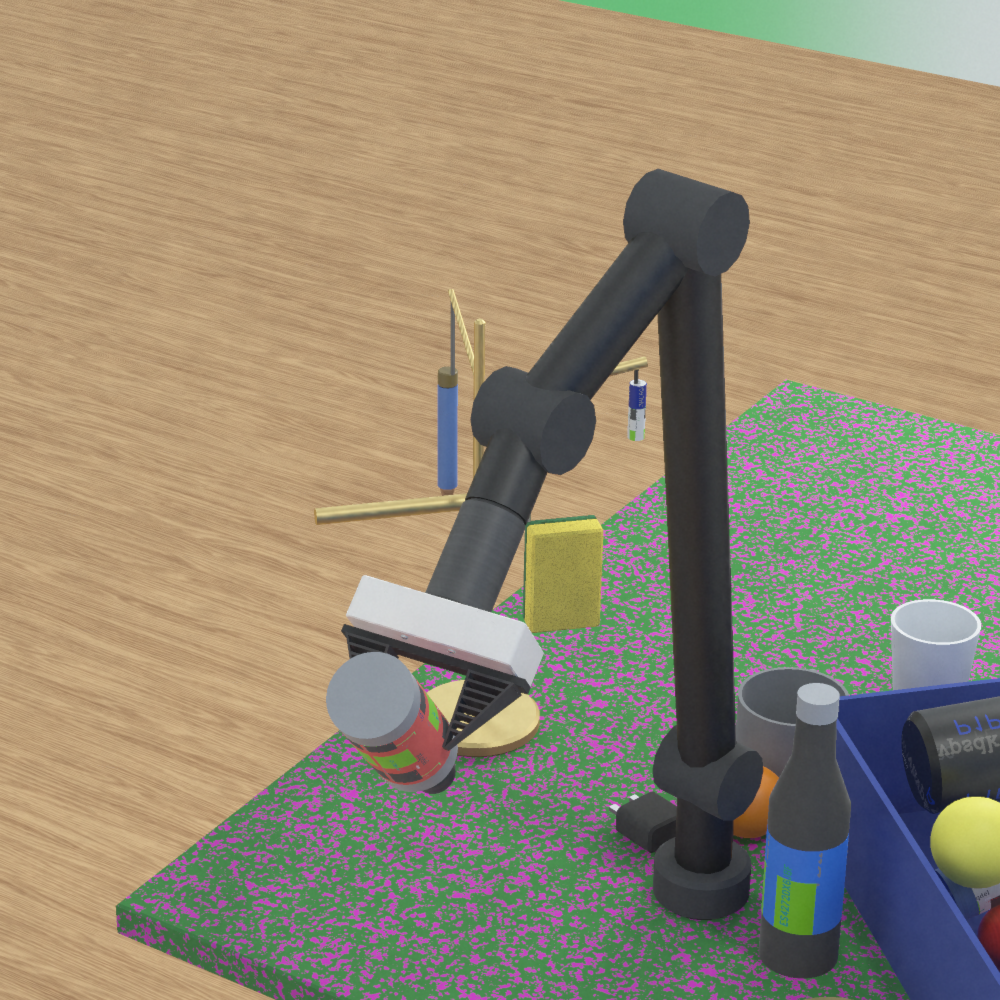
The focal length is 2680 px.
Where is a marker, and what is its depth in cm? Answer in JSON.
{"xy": [447, 430], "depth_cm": 228.3}
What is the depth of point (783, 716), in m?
2.26
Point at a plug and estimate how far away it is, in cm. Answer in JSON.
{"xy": [646, 820], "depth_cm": 214.2}
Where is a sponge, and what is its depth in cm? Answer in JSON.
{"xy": [562, 573], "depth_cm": 203.9}
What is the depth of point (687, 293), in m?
1.79
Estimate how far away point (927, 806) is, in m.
2.06
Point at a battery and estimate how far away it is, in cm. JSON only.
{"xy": [637, 410], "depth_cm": 220.2}
